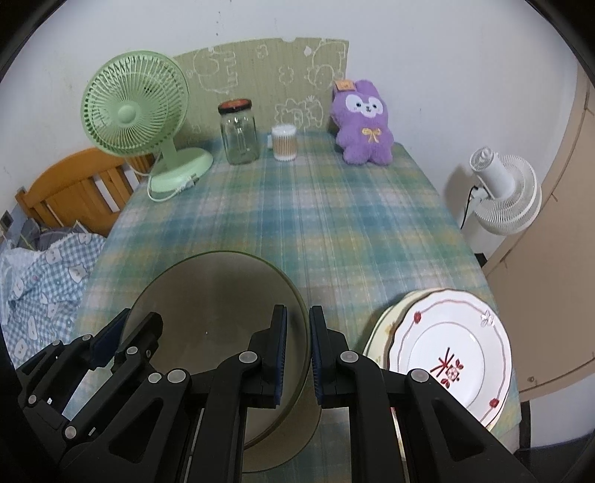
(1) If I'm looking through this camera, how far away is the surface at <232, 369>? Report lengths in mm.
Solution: about 70 millimeters
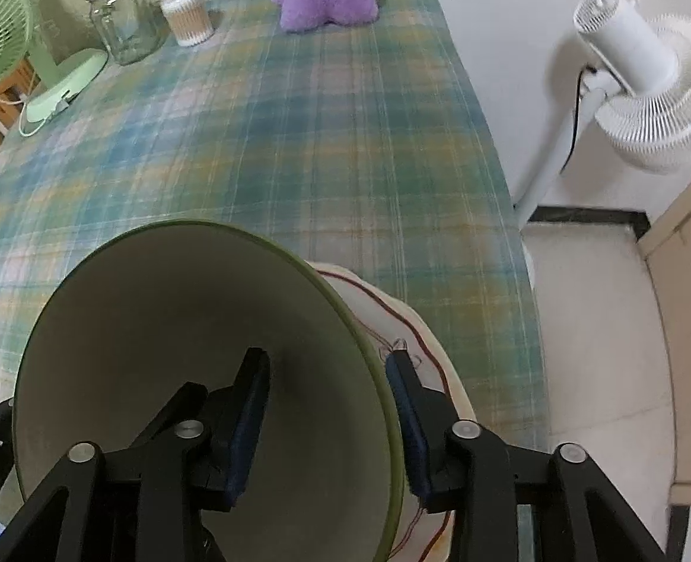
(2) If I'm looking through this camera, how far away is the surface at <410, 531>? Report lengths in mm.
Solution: about 127 millimeters
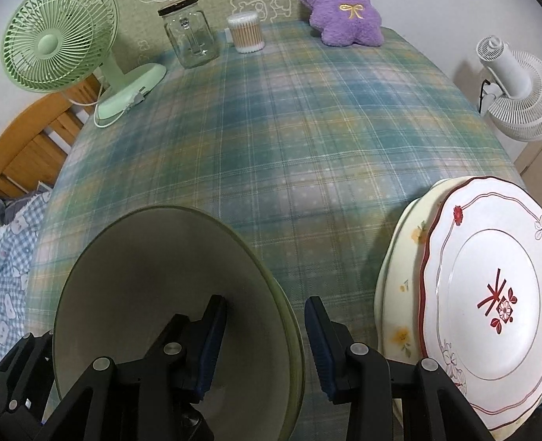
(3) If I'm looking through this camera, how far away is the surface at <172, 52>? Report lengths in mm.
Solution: about 431 millimeters
